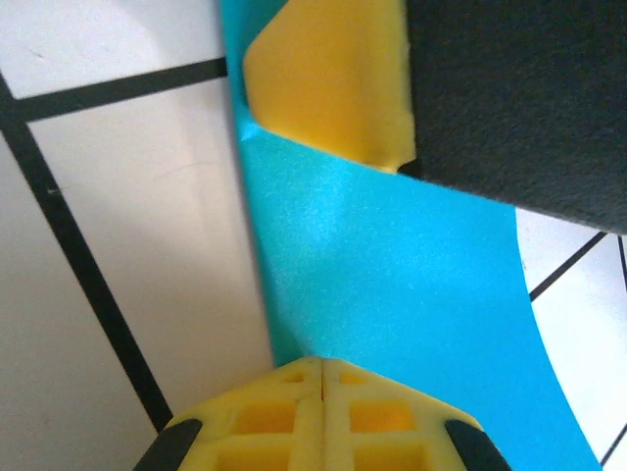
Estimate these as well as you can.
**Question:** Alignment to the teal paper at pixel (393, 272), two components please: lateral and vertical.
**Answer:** right by 0.8 inches, then up by 0.7 inches

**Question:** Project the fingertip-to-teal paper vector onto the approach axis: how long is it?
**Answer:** 0.8 inches

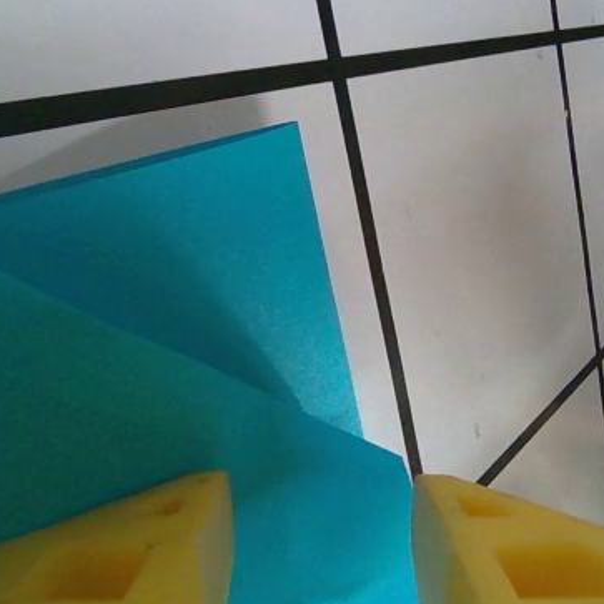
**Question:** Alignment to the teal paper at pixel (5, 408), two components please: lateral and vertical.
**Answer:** left by 1.3 inches, then up by 1.1 inches

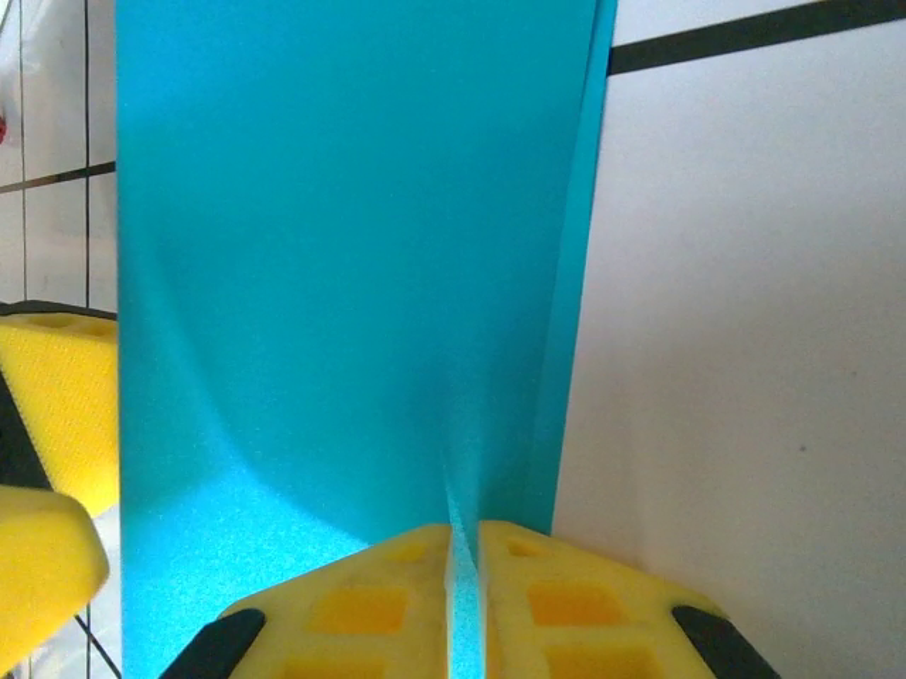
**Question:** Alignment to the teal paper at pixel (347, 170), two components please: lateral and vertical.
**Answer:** left by 0.9 inches, then up by 2.1 inches

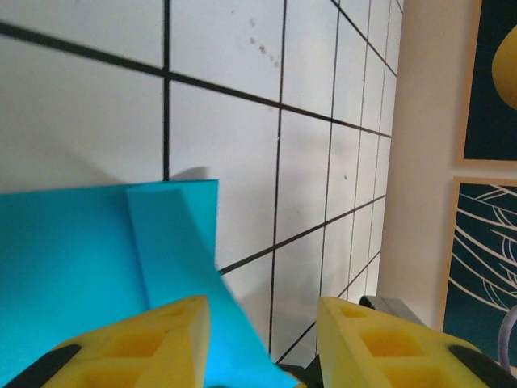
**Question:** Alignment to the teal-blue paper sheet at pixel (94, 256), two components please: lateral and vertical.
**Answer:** left by 2.4 inches, then up by 0.0 inches

